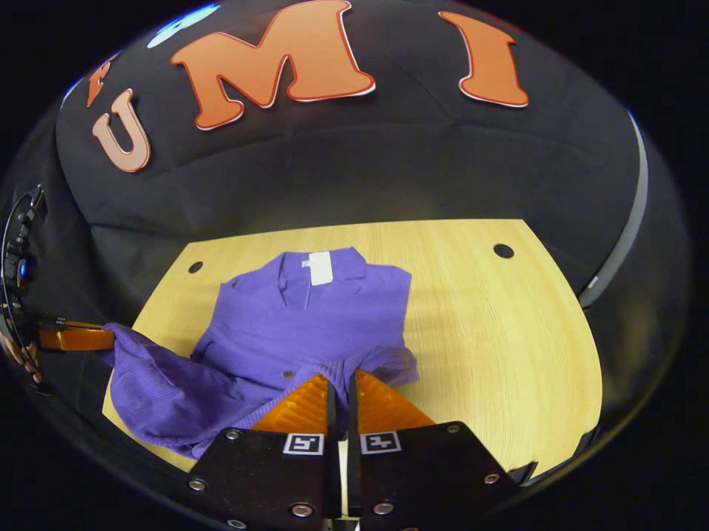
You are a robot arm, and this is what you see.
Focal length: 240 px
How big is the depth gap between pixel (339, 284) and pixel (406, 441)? 0.41m.
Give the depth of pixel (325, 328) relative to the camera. 0.38m.
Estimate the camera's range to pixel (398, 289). 0.44m.
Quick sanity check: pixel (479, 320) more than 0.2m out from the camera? Yes.
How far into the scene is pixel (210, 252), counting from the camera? 0.65m.
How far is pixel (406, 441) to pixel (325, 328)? 0.33m.
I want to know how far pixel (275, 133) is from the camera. 0.37m.
